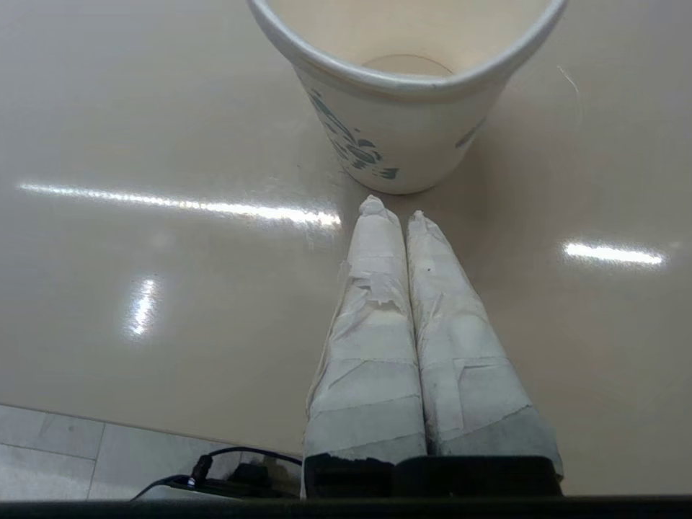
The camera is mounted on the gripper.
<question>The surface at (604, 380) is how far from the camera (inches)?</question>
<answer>Estimated at 8.1 inches.</answer>
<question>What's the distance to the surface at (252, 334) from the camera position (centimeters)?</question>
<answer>22.3 centimeters, roughly.</answer>
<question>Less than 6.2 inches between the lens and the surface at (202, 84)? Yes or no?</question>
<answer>No</answer>
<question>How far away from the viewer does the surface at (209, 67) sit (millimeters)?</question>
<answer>Roughly 253 millimeters.</answer>
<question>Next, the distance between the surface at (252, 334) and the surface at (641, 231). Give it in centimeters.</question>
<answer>Somewhere around 19.0 centimeters.</answer>
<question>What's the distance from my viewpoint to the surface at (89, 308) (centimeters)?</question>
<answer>23.4 centimeters or so.</answer>
